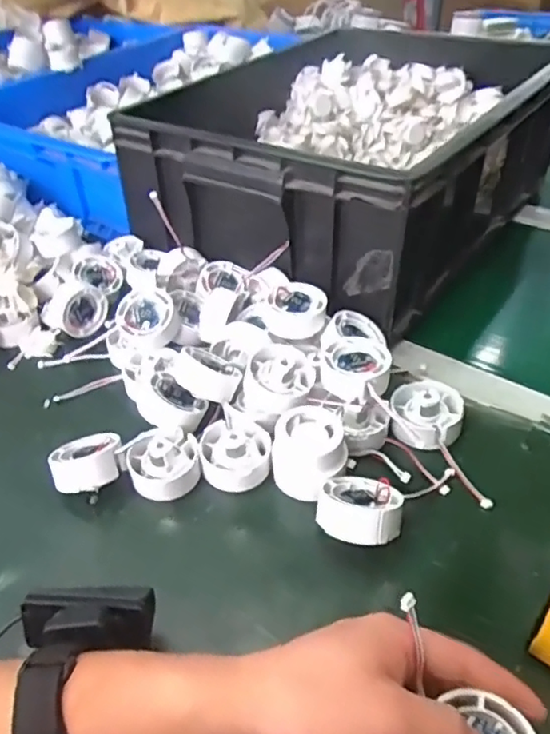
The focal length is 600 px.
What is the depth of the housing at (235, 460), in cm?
45.9
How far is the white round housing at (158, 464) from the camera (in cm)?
45.6
